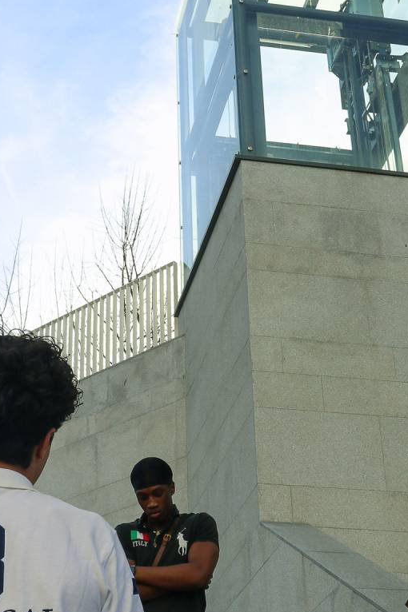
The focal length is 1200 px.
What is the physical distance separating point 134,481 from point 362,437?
14.8 ft

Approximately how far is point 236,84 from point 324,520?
4.37 metres

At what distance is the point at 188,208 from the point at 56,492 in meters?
3.57

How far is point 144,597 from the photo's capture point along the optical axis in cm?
454

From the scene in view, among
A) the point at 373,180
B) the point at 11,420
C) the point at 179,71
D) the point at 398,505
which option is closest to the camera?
the point at 11,420

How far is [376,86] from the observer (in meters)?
11.2

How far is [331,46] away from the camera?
11175 millimetres

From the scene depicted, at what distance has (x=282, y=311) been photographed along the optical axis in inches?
378

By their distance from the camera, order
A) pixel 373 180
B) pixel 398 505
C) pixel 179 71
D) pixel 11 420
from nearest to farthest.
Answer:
pixel 11 420 < pixel 398 505 < pixel 373 180 < pixel 179 71

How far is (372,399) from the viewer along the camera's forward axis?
9349 mm

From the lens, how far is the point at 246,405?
9.44 meters

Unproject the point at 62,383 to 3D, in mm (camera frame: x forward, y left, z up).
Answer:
(2019, 240, -130)

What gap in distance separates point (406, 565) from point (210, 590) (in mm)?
1883

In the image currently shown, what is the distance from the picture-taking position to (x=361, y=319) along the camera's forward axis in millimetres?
9748

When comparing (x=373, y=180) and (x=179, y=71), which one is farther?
(x=179, y=71)

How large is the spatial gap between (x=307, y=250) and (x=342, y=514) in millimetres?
2324

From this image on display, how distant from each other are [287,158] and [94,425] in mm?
4318

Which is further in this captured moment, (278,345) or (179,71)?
(179,71)

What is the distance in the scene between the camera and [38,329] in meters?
15.9

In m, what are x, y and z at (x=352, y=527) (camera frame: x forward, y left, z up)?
(8.73, -1.07, -1.61)

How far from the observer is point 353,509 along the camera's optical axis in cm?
881

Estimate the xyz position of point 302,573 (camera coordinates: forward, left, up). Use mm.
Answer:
(7083, -580, -1573)

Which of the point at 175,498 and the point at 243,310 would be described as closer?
the point at 243,310
